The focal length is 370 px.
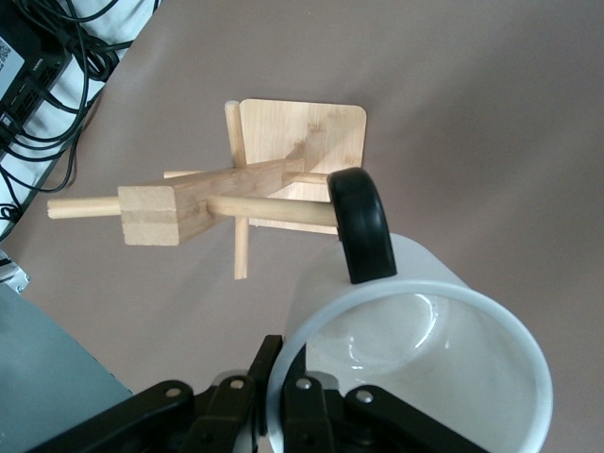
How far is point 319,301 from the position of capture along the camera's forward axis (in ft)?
0.406

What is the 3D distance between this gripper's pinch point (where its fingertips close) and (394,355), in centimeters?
6.9

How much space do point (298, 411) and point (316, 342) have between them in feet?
0.329

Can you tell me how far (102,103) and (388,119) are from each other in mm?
385

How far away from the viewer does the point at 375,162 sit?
1.505 ft

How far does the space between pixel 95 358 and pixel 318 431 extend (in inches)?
25.18

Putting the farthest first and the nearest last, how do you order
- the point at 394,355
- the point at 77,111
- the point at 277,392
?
1. the point at 77,111
2. the point at 394,355
3. the point at 277,392

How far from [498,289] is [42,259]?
0.672 metres

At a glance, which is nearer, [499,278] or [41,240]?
[499,278]

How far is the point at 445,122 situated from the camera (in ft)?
1.428

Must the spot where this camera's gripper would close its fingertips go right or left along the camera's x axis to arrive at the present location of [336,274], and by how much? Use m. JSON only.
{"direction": "right", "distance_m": 0.022}

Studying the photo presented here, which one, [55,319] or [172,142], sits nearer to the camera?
[172,142]

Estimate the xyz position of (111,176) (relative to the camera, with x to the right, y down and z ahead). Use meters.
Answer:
(-0.276, -0.078, 0.520)

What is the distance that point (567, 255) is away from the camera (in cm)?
44.6

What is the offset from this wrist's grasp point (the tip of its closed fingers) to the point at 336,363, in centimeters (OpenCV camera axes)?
(2.7, 1.0, 3.3)

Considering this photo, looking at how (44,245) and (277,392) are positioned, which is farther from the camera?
(44,245)

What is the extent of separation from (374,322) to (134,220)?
12.9 cm

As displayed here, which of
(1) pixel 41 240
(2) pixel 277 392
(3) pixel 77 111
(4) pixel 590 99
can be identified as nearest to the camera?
(2) pixel 277 392

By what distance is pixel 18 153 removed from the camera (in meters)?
0.536

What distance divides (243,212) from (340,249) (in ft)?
0.151

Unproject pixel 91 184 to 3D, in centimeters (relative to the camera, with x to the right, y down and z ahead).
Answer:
(-31.1, -6.7, 52.8)

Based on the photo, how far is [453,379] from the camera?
0.565ft

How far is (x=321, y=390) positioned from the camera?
0.115m

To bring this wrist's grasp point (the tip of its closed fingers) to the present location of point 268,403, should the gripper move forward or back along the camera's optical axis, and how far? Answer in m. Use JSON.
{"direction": "back", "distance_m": 0.041}

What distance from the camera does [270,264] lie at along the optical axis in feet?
1.679

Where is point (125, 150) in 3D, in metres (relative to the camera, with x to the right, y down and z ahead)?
(-0.250, -0.112, 0.508)

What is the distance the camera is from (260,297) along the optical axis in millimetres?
525
